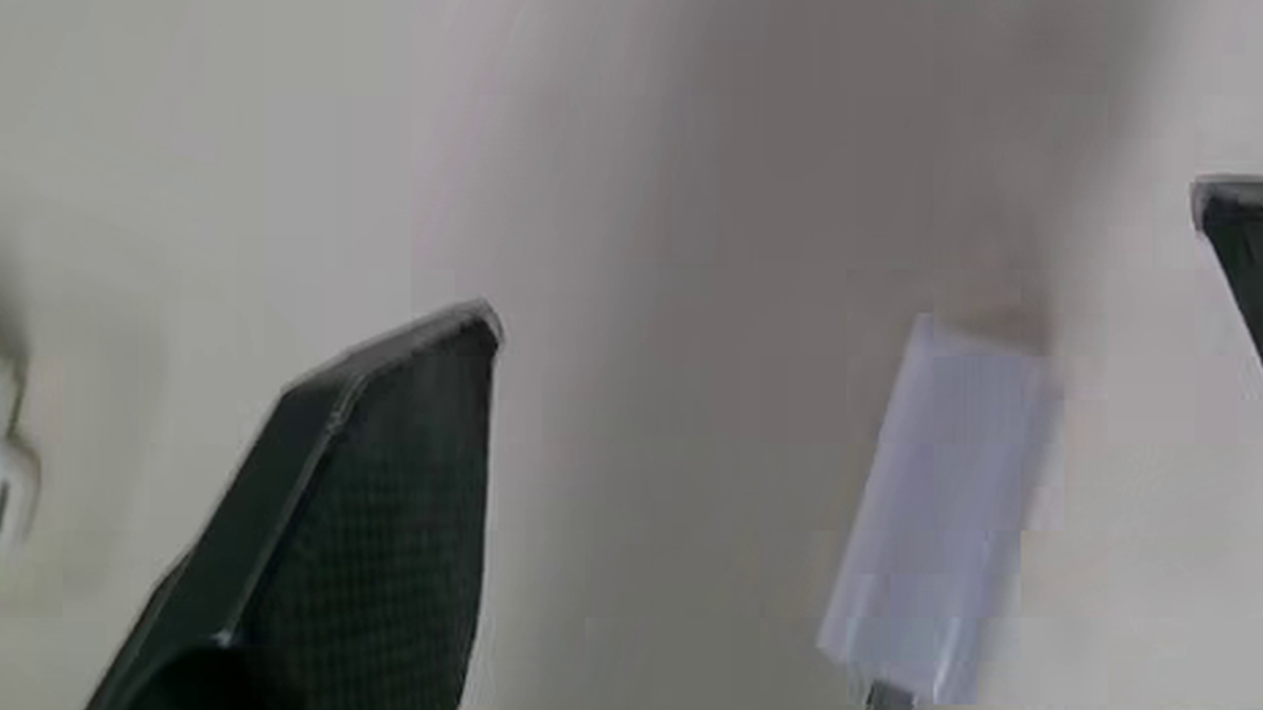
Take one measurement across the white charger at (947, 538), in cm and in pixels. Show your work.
Actual size: about 2.3 cm
Endpoints: (857, 511), (1016, 559)
Size in the image = sqrt((1016 - 857)^2 + (559 - 511)^2) = 166 px
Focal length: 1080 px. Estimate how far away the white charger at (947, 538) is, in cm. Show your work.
Depth = focal length * actual size / size in the image = 1080 * 2.3 / 166 = 15.0 cm
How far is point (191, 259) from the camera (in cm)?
18.4
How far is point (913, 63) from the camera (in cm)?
16.9
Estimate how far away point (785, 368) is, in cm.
16.6
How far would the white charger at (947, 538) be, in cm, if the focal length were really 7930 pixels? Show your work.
Depth = focal length * actual size / size in the image = 7930 * 2.3 / 166 = 109.9 cm
